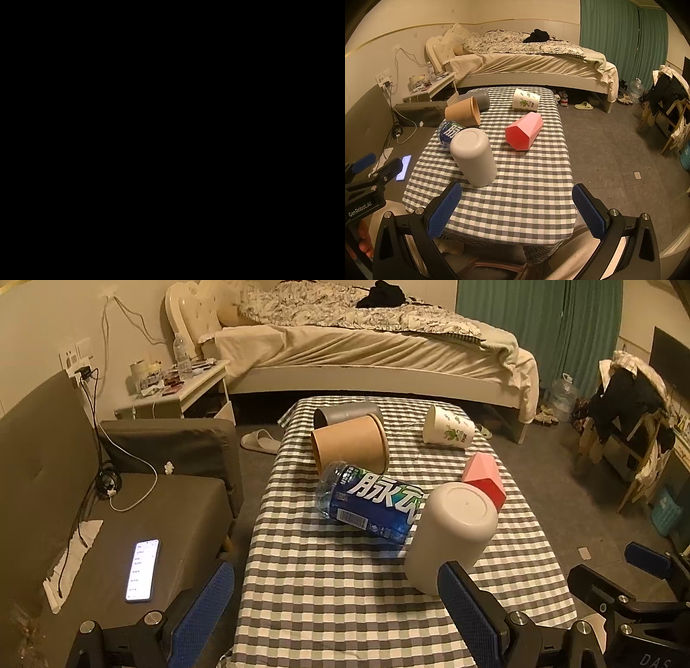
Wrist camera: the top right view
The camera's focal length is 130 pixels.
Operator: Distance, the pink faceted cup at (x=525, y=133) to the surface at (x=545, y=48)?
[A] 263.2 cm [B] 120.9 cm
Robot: B
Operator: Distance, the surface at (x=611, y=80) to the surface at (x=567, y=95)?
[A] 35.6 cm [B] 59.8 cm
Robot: B
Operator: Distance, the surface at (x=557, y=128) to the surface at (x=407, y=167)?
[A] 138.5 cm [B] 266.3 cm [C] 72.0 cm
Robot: C
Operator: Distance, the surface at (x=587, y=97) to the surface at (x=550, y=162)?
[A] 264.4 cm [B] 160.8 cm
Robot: B
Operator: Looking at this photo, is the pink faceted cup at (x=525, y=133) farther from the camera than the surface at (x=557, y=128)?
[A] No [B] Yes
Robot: A
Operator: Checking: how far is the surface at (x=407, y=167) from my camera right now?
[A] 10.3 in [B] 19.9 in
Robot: B
